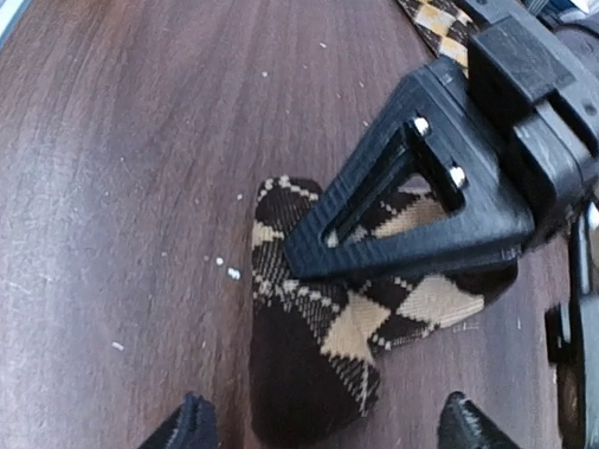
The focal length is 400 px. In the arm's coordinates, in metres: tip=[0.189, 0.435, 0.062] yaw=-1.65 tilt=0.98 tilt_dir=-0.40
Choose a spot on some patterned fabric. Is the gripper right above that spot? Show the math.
Patterned fabric: pixel (320, 333)
Going straight down, the gripper lands at: (286, 412)
Gap right in the picture ≈ 0.006 m
Gap up in the picture ≈ 0.026 m
Picture right, in the arm's axes = (cos(yaw), sin(yaw)) = (cos(-1.65), sin(-1.65)) = (-0.079, -0.997)
Picture up, in the arm's axes = (-sin(yaw), cos(yaw)) = (0.997, -0.079)
Move = gap right · picture right + gap up · picture up = 0.006 · (-0.079, -0.997) + 0.026 · (0.997, -0.079) = (0.025, -0.008) m
New position = tip + move = (0.189, 0.435) + (0.025, -0.008) = (0.214, 0.427) m
Length of the move = √(0.025² + (-0.008)²) = 0.026 m
Lined up (within 0.02 m)? 0.026 ≥ 0.02, so no
